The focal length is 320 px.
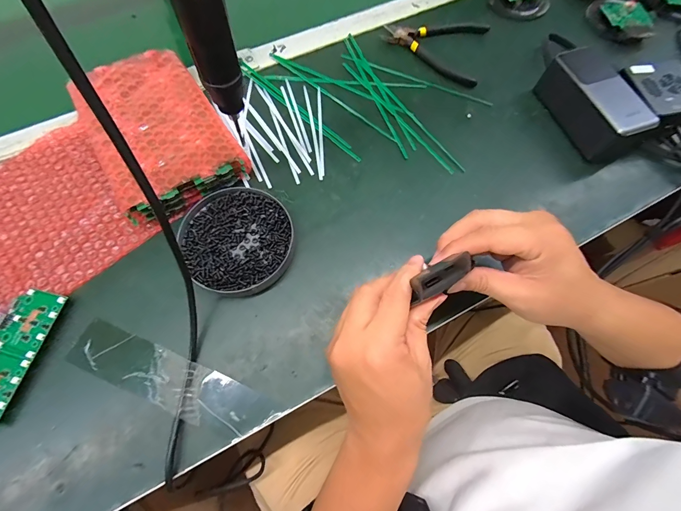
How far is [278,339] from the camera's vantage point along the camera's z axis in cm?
30.3

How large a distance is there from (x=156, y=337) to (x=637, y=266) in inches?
36.18

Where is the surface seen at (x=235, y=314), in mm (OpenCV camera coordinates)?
(-103, 58, 313)

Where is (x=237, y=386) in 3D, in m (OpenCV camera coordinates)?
(-0.093, 0.119, 0.290)

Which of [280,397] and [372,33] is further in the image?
[372,33]

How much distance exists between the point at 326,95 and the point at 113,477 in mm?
450

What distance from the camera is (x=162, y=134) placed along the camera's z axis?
342 millimetres

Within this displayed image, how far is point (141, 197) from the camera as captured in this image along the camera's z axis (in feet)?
1.034

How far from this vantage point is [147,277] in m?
0.322

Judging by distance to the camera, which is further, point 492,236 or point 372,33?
point 372,33

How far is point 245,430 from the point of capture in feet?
0.910

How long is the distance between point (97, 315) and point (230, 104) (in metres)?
0.238

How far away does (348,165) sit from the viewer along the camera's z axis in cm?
37.5

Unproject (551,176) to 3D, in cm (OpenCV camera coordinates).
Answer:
(24.8, -9.3, 37.5)

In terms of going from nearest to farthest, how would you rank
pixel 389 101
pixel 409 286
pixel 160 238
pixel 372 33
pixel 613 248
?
pixel 409 286
pixel 160 238
pixel 389 101
pixel 372 33
pixel 613 248

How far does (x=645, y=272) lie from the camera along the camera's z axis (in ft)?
2.286

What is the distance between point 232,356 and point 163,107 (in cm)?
28.4

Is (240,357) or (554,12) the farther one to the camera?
(554,12)

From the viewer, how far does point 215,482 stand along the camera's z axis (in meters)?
0.424

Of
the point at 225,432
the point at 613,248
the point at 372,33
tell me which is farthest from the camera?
the point at 613,248

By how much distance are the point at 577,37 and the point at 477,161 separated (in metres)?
0.271

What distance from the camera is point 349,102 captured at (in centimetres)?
40.9

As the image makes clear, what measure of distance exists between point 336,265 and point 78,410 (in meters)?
0.263
